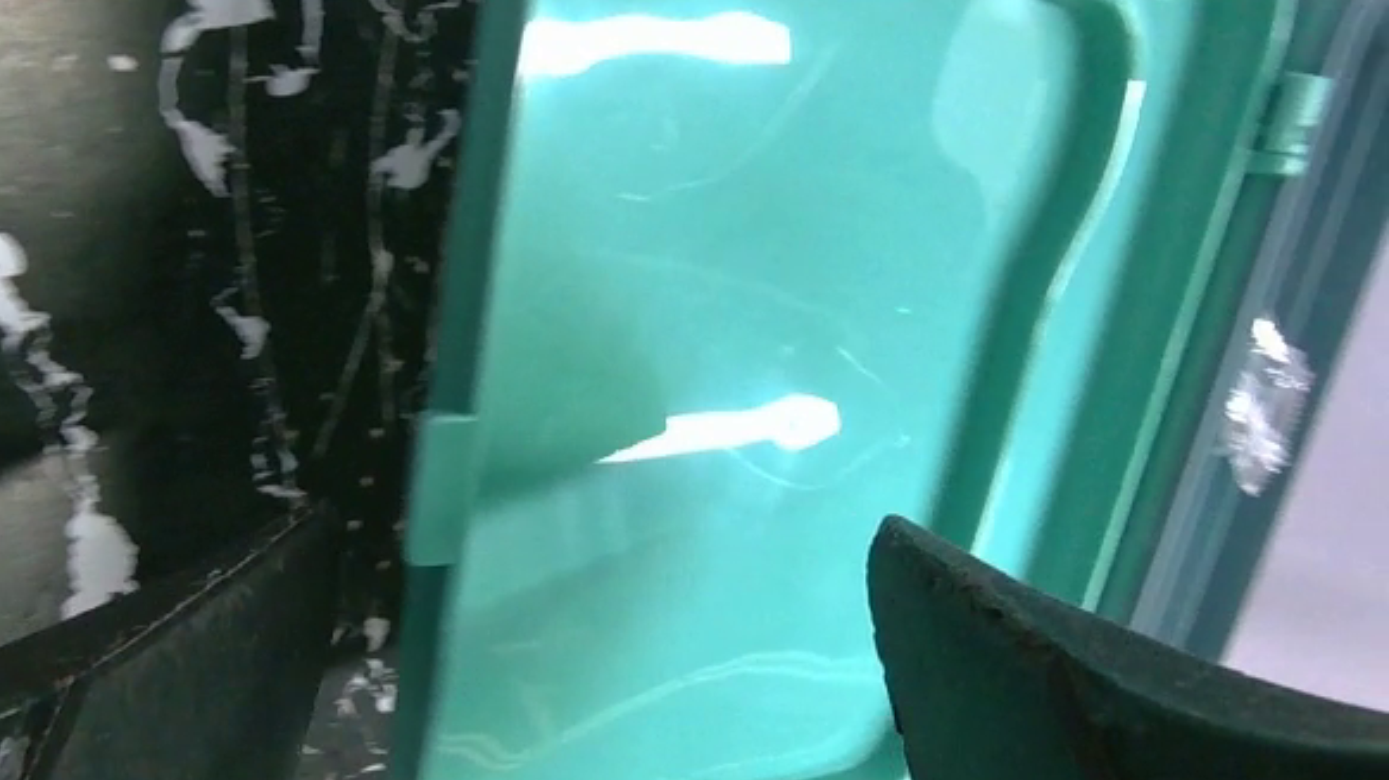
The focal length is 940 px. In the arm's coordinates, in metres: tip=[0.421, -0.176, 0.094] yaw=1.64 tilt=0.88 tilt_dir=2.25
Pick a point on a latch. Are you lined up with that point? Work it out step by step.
Latch: at (1297, 110)
Going straight down, the gripper lands at: (578, 515)
Gap right in the picture ≈ 0.134 m
Gap up in the picture ≈ 0.059 m
Picture right, in the arm's axes = (cos(yaw), sin(yaw)) = (cos(1.64), sin(1.64)) = (-0.069, 0.998)
Picture up, in the arm's axes = (-sin(yaw), cos(yaw)) = (-0.998, -0.069)
Move = gap right × picture right + gap up × picture up = 0.134 × (-0.069, 0.998) + 0.059 × (-0.998, -0.069) = (-0.068, 0.130) m
Target = tip + move = (0.421, -0.176) + (-0.068, 0.130) = (0.353, -0.046) m
Distance to move = √((-0.068)² + 0.130²) = 0.147 m
Lined up (within 0.02 m)? 0.147 ≥ 0.02, so no
